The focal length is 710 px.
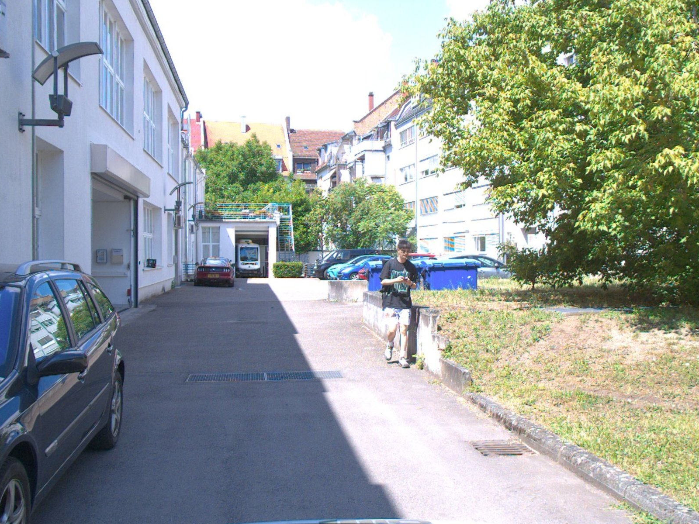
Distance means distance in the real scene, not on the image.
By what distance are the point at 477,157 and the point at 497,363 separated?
3422 millimetres

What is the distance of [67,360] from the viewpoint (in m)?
3.72

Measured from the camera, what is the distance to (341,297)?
884 inches

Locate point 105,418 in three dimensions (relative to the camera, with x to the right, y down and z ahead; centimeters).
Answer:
(-184, 113, 530)

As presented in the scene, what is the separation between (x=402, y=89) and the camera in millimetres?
11758

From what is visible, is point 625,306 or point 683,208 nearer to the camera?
point 683,208

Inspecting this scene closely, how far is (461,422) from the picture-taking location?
6988 millimetres

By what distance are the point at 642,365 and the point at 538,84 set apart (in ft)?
13.8

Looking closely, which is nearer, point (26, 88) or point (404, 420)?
point (404, 420)

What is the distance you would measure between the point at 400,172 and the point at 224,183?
24135 millimetres

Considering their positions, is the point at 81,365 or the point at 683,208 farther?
the point at 683,208

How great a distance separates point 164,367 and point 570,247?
7140 millimetres

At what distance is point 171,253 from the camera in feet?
99.6

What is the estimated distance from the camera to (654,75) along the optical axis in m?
7.63

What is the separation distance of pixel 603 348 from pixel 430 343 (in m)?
2.33

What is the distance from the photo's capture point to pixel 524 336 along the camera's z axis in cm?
898

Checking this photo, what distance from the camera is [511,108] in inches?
437

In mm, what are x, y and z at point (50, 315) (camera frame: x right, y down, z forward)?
(-1968, 335, 4605)

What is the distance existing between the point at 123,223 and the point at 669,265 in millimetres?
16072

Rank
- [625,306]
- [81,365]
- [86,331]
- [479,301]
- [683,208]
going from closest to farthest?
[81,365]
[86,331]
[683,208]
[625,306]
[479,301]

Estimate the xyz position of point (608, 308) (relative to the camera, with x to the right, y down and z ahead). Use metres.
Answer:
(3.71, 0.63, 10.17)

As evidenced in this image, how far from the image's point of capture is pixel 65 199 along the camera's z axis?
1282cm

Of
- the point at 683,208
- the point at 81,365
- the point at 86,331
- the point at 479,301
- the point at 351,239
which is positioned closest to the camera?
the point at 81,365
